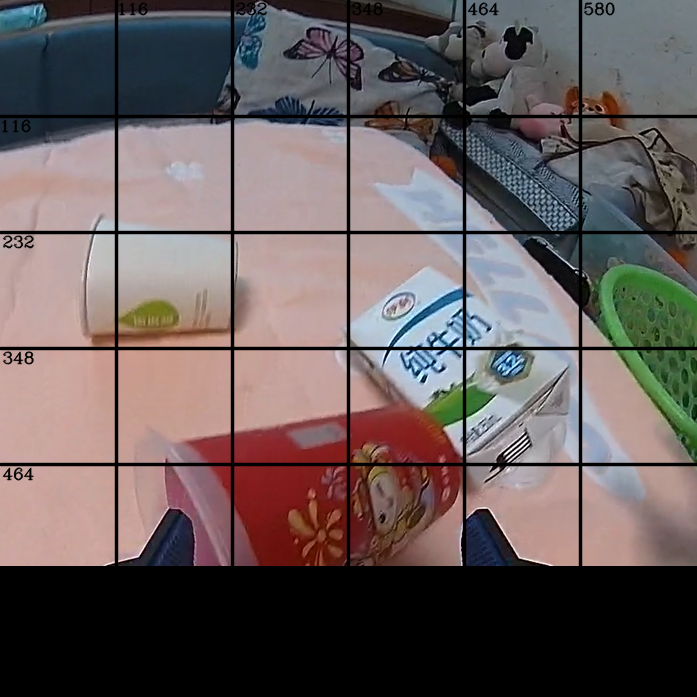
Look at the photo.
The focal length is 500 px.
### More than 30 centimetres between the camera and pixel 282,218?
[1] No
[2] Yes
2

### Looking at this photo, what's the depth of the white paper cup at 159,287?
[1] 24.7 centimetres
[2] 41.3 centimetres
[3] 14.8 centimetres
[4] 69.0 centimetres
1

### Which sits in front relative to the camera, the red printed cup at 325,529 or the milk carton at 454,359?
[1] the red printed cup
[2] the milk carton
1

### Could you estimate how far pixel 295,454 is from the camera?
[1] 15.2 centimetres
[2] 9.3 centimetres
1

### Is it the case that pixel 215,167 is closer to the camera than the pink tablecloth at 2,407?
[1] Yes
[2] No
2

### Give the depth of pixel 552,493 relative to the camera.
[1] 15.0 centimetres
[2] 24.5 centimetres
2

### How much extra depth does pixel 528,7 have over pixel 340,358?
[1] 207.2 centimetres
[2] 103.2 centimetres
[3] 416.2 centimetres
2

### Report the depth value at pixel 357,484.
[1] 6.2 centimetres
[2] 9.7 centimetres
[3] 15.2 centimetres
3

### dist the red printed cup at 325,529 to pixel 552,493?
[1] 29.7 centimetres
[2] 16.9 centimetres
2

